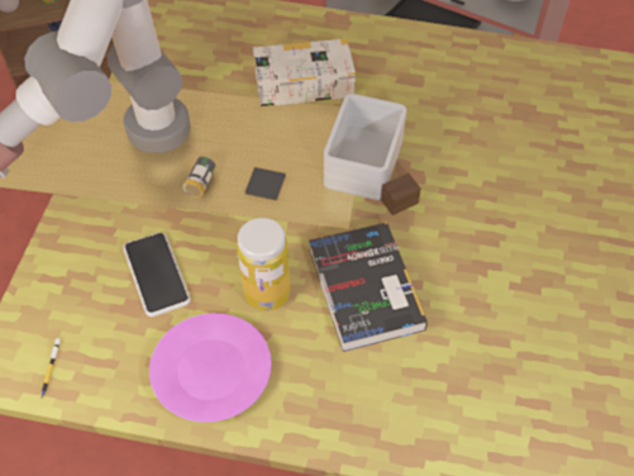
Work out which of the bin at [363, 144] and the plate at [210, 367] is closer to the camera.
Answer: plate
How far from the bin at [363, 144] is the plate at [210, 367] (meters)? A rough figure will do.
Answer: 0.5
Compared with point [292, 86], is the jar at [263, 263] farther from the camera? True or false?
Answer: false
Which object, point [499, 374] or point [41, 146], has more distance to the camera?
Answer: point [41, 146]
